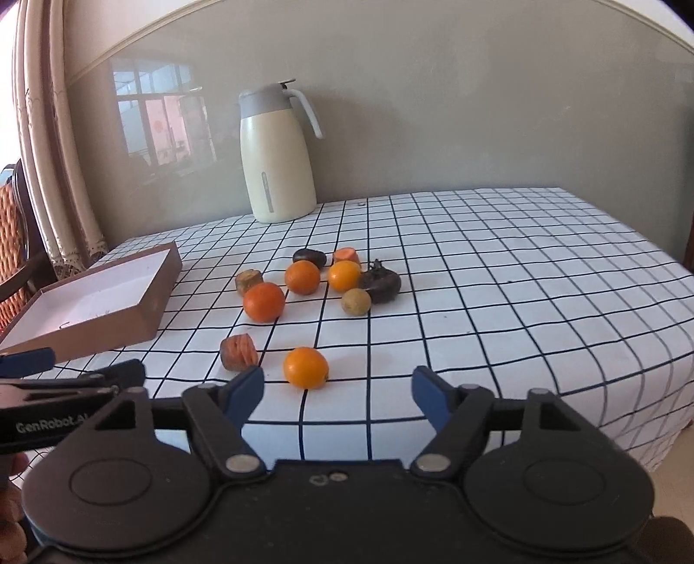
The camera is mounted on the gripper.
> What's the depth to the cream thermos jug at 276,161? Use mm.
about 540 mm
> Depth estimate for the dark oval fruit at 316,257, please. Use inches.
about 15.2 in
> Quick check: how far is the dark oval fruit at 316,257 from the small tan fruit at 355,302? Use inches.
about 4.4 in
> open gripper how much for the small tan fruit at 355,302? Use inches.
about 1.1 in
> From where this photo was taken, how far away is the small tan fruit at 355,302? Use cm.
about 29.7 cm
